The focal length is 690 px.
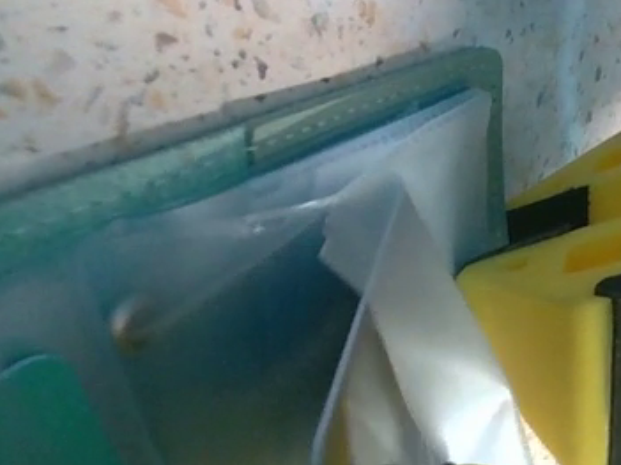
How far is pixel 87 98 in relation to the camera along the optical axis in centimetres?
7.1

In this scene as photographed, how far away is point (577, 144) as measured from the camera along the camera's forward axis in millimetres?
156

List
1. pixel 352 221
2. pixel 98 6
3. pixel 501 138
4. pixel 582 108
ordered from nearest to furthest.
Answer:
pixel 98 6 → pixel 352 221 → pixel 501 138 → pixel 582 108

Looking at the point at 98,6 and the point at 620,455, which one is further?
the point at 620,455

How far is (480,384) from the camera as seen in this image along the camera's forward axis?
0.109m

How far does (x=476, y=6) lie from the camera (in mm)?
115

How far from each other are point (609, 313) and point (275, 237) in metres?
0.045

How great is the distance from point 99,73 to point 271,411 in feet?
0.157

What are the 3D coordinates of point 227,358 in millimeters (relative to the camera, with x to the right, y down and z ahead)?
(-10, 15, 86)

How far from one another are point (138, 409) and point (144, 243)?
0.019 meters

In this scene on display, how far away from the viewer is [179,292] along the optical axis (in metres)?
0.079

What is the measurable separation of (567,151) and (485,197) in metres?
0.044

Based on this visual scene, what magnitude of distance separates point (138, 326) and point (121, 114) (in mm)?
22

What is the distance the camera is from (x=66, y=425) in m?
0.067

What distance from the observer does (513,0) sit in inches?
4.82

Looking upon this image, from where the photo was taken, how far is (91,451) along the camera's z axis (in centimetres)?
7.0

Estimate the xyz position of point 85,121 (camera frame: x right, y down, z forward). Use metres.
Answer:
(-0.022, -0.011, 0.071)

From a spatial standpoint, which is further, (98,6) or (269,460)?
(269,460)

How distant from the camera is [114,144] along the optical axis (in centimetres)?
7.4

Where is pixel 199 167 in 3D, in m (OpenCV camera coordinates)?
(-0.012, -0.007, 0.078)

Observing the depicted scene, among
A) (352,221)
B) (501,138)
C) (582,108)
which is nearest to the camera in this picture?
(352,221)

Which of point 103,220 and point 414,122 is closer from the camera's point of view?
point 103,220
